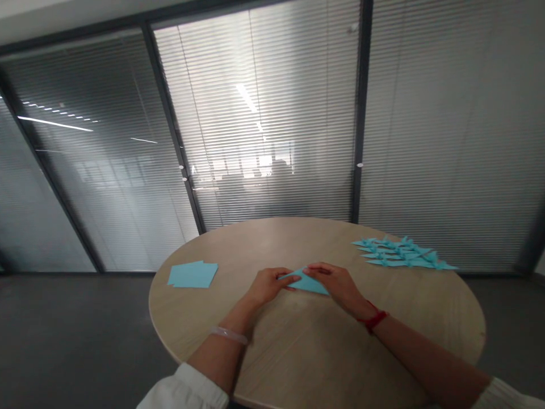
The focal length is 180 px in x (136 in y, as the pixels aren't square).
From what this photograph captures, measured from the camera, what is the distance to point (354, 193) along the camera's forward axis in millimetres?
1253

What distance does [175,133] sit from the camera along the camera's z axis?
1078 mm

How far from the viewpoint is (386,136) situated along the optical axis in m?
1.127

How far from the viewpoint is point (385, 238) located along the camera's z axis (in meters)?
0.692

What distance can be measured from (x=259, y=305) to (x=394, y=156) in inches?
49.69

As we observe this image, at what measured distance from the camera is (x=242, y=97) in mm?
2543

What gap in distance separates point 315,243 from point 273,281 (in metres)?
0.370

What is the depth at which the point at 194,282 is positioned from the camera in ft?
1.591

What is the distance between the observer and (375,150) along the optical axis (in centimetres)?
114.3

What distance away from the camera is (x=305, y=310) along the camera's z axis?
0.391m

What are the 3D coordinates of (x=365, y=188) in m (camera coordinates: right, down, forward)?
(0.581, -0.135, 1.229)

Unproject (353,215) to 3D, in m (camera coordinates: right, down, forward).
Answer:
(0.541, 0.097, 1.304)

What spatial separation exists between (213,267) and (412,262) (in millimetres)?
576

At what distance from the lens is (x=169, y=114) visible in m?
1.029

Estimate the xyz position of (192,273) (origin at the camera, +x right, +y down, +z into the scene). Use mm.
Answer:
(-244, 277, 526)
